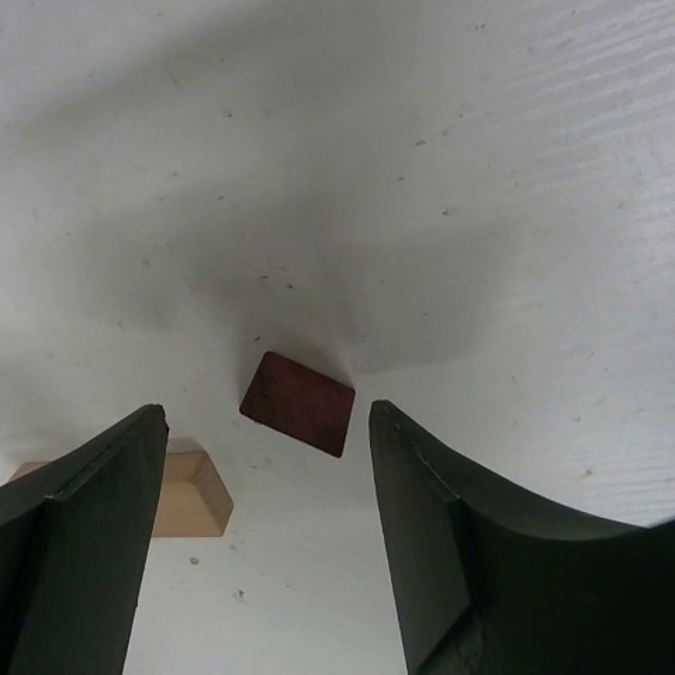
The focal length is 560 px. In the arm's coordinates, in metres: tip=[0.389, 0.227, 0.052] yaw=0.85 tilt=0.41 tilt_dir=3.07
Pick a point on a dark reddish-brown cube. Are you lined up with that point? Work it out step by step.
Dark reddish-brown cube: pixel (298, 401)
Going straight down, the gripper lands at: (268, 411)
Offset right in the image ≈ 0.006 m
Offset up in the image ≈ -0.001 m
Image right, in the arm's axes = (cos(yaw), sin(yaw)) = (cos(0.85), sin(0.85)) = (0.660, 0.751)
Image up, in the arm's axes = (-sin(yaw), cos(yaw)) = (-0.751, 0.660)
Move = offset right × image right + offset up × image up = 0.006 × (0.660, 0.751) + (-0.001) × (-0.751, 0.660) = (0.005, 0.004) m
Target = tip + move = (0.389, 0.227) + (0.005, 0.004) = (0.394, 0.231) m
Distance to move = √(0.005² + 0.004²) = 0.006 m
Lined up (within 0.02 m)? 0.006 < 0.02, so yes
